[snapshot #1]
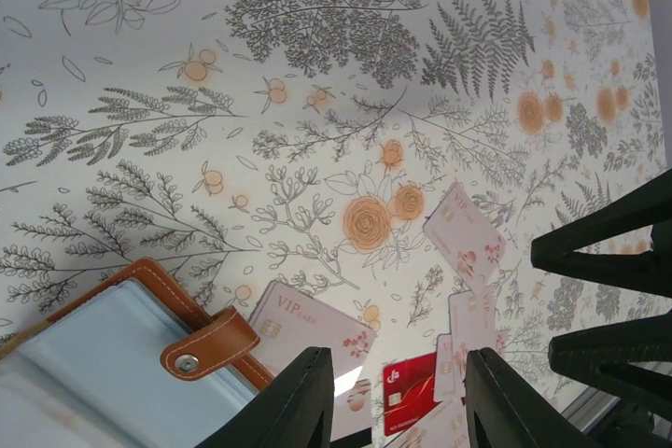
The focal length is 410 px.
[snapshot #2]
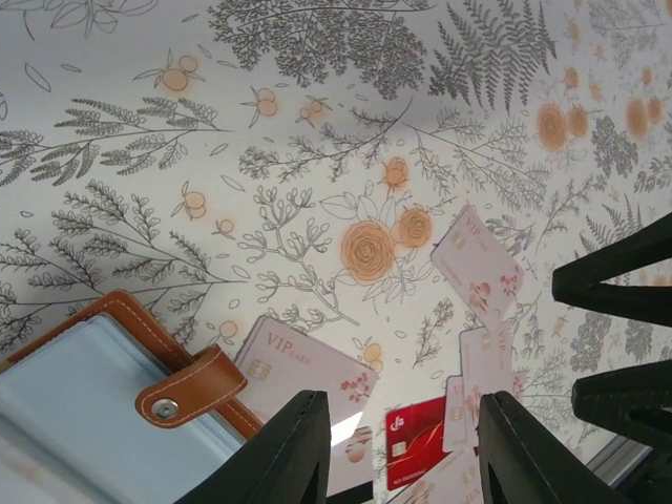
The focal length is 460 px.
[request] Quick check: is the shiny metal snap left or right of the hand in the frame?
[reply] left
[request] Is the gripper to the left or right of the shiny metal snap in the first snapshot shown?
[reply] right
